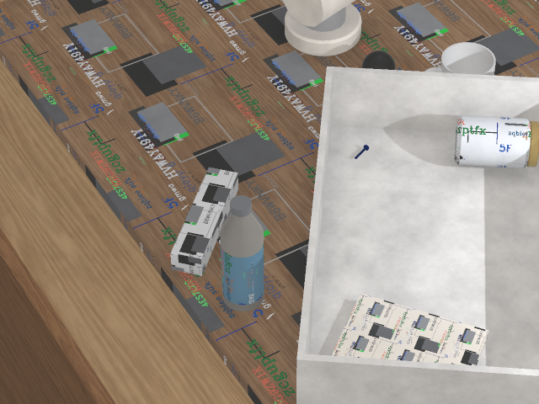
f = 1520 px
**Question:** I'd like the distance from the camera to the jar at (496, 141). Answer in metres. Format: JSON
**Answer:** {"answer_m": 2.37}

**Question:** what is distance of the book at (408, 335) to the camera
Answer in metres. Format: JSON
**Answer:** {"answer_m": 2.17}

**Question:** Is the bottle at (242, 257) at less than 4.1 m from the camera? Format: JSON
**Answer:** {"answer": true}

